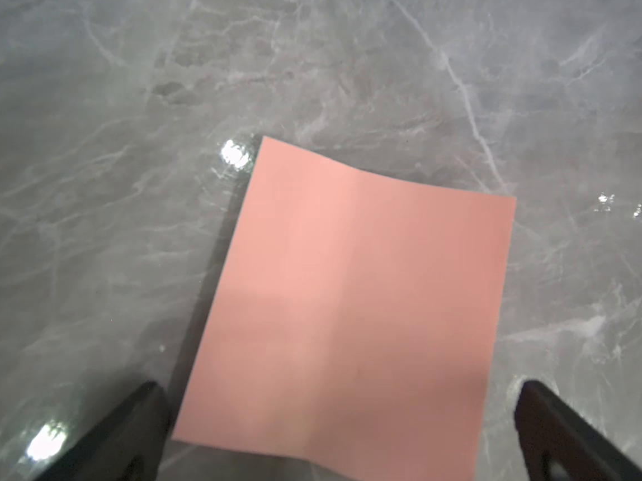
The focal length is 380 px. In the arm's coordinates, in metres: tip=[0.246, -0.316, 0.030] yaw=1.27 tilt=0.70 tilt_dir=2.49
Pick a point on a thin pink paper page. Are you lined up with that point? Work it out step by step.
Thin pink paper page: at (342, 368)
Going straight down, the gripper lands at: (333, 388)
Error right in the image ≈ 0.002 m
Error up in the image ≈ 0.005 m
Image right, in the arm's axes = (cos(yaw), sin(yaw)) = (cos(1.27), sin(1.27)) = (0.296, 0.955)
Image up, in the arm's axes = (-sin(yaw), cos(yaw)) = (-0.955, 0.296)
Move = error right × image right + error up × image up = 0.002 × (0.296, 0.955) + 0.005 × (-0.955, 0.296) = (-0.004, 0.003) m
Target = tip + move = (0.246, -0.316) + (-0.004, 0.003) = (0.242, -0.313) m
Length of the move = √((-0.004)² + 0.003²) = 0.005 m
Lined up (within 0.02 m)? 0.005 < 0.02, so yes
